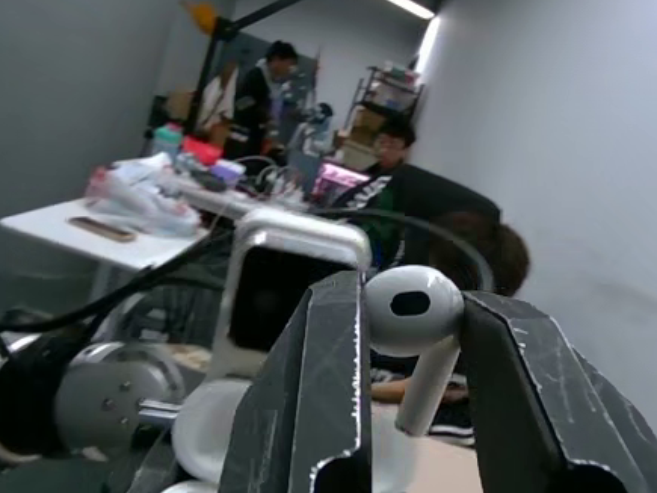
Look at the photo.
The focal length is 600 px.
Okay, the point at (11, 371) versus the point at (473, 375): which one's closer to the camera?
the point at (473, 375)
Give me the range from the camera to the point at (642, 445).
5.9 cm
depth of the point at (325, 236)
19.6 cm
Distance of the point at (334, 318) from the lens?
7.8 cm
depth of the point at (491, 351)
8.0 cm
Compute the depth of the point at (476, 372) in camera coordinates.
8.7 cm
